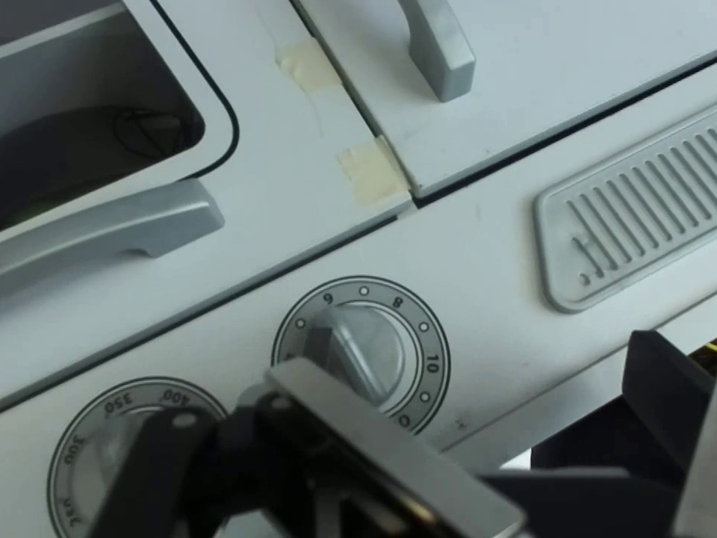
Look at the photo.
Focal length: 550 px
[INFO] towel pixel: no towel visible
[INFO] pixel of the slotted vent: (697, 179)
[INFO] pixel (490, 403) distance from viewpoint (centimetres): 17.2
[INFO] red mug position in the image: not in view
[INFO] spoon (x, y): not visible
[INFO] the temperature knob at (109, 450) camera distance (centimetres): 16.9
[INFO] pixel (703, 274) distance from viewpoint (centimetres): 18.4
